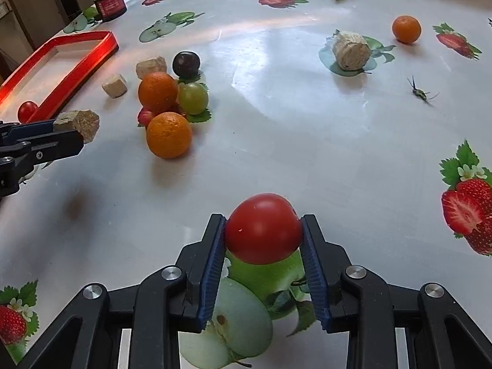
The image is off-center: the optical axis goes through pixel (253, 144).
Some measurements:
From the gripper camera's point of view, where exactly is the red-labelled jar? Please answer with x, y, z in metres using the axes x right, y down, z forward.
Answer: [-0.289, -0.287, 0.396]
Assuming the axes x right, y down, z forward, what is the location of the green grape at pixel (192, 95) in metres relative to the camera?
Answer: [-0.056, -0.047, 0.213]
